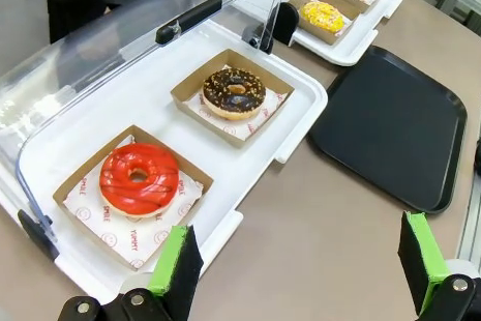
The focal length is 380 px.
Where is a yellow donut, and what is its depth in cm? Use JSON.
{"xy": [321, 13], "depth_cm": 75.3}
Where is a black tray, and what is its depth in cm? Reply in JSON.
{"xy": [392, 124], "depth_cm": 64.0}
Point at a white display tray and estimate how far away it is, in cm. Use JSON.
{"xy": [137, 98], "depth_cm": 52.1}
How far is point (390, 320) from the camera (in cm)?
40.6
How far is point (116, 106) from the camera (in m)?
0.504
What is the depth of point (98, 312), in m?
0.084
